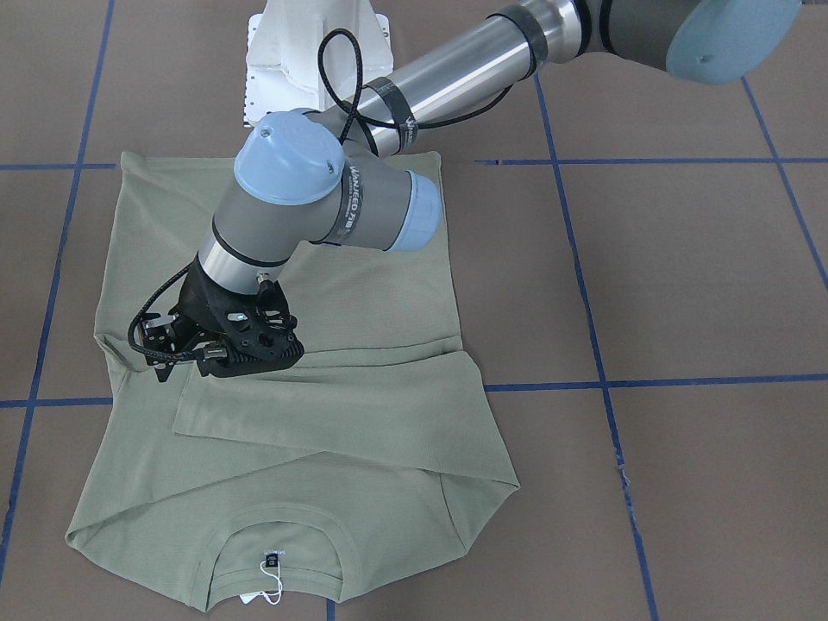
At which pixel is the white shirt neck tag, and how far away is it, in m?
(270, 566), 0.737 m
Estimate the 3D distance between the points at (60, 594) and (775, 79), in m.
1.447
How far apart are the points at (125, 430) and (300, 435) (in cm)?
23.1
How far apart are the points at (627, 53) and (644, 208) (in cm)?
41.2
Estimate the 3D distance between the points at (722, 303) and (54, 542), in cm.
100.6
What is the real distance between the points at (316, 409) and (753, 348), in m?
0.657
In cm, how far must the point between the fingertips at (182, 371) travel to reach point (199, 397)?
15.2
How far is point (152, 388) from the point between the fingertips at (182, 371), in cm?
17.2
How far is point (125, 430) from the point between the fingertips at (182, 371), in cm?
18.6
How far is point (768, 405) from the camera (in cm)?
85.3
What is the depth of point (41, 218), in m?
0.930
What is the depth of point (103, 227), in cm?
92.9
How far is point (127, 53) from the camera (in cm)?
107.8
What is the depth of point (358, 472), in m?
0.786
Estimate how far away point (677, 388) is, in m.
0.858
